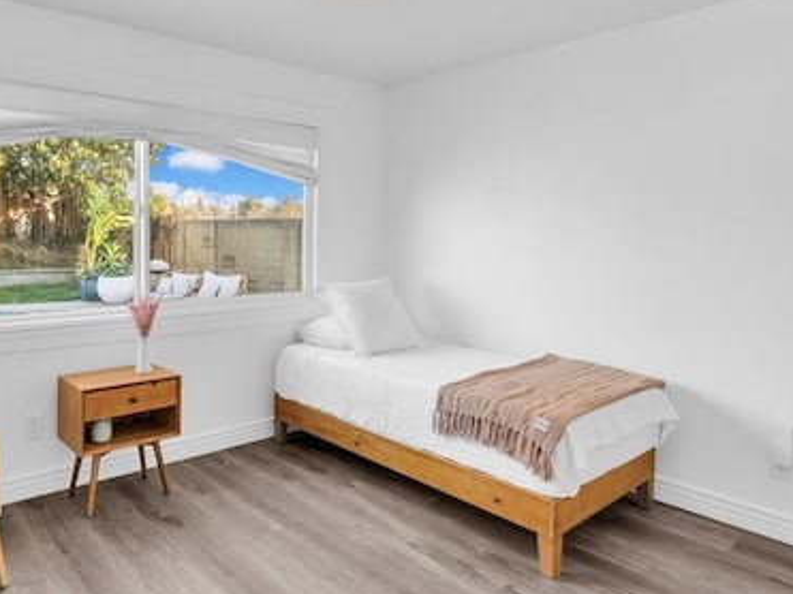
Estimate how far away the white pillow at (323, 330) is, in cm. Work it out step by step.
Edge pixels: (296, 334), (350, 345)
Actual size ≈ 34.3 cm
Apparent size = √((350 − 296)² + (345 − 334)²) = 55 px
Focal length ≈ 630 px
Distance from the camera = focal length × actual size ÷ apparent size = 630 × 34.3 ÷ 55 = 392.9 cm
